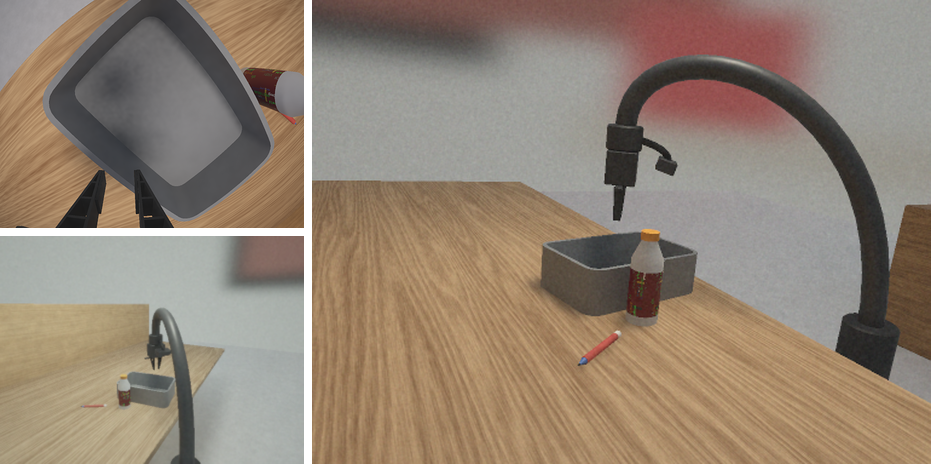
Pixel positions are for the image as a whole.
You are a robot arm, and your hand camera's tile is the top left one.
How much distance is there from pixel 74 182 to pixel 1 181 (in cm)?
22.6

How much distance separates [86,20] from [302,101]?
0.932ft

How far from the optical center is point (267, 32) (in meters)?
0.217

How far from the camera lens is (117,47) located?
20.2 centimetres

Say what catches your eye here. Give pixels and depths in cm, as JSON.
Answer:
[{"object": "bottle", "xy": [287, 92], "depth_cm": 13.1}, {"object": "bin", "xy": [161, 107], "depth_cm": 23.2}]

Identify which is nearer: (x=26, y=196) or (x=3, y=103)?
(x=3, y=103)

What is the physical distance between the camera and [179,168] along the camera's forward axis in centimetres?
26.5

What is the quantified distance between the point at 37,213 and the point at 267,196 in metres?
0.620

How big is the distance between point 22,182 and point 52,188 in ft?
0.277

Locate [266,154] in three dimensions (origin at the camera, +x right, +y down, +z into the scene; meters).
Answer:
(0.167, 0.057, 0.190)

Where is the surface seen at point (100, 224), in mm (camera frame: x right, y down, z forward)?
(-114, 258, 299)

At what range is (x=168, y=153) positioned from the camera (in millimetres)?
254

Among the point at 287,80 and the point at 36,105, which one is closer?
the point at 287,80

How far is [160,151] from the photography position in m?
0.251

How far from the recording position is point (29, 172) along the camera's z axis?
9.65 inches

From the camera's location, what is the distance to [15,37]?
0.678 metres

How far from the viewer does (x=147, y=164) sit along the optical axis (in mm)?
256
